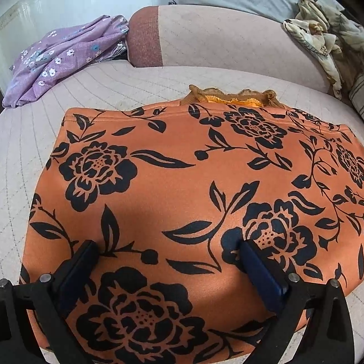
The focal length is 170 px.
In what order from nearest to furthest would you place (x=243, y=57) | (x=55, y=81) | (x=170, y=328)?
(x=170, y=328)
(x=55, y=81)
(x=243, y=57)

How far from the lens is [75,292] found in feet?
0.201

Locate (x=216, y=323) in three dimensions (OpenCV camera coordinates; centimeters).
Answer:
(2.2, 8.0, 7.2)

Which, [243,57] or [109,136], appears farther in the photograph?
[243,57]

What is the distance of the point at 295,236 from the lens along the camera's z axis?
0.102m

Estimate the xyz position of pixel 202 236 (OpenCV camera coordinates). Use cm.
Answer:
(1.4, 3.4, 10.5)

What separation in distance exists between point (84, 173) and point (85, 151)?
29 millimetres

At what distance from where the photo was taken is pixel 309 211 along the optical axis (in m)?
0.113

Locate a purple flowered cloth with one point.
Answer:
(61, 59)

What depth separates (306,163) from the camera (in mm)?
146

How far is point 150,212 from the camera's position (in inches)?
4.46

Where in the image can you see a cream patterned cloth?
(330, 36)

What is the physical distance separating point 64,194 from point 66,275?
3.06 inches

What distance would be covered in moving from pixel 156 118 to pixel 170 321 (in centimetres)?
19.0

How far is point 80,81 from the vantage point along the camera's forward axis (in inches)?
12.66

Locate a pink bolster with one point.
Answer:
(195, 36)

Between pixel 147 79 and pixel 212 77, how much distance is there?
145 millimetres

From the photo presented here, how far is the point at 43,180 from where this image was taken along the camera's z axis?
0.397 feet

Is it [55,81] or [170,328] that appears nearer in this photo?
[170,328]

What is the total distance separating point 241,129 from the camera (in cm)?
17.4
